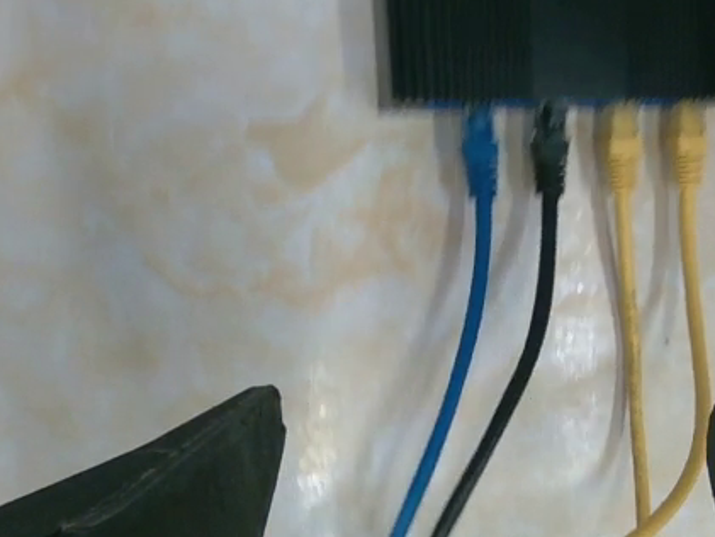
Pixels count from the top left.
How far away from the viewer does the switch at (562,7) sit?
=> The depth is 25.5 cm.
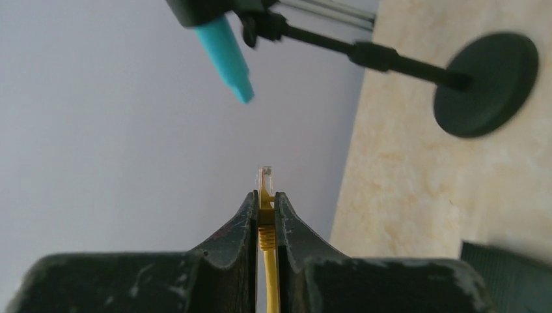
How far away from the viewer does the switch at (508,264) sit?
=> The depth is 20.8 cm.
